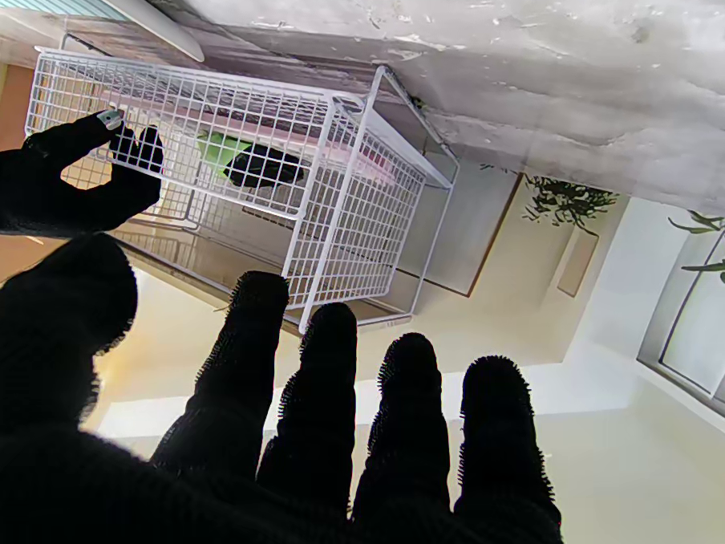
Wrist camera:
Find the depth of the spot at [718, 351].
18.4 in

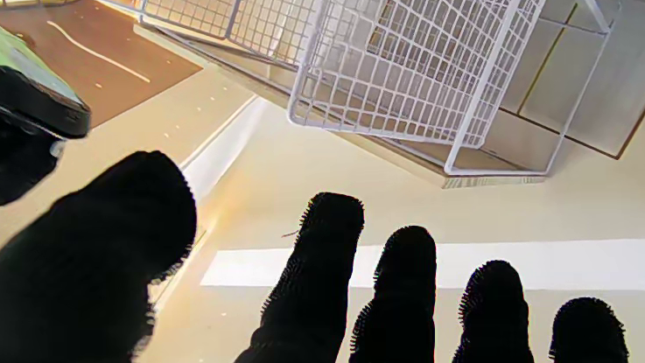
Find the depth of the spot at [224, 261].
29.3 in

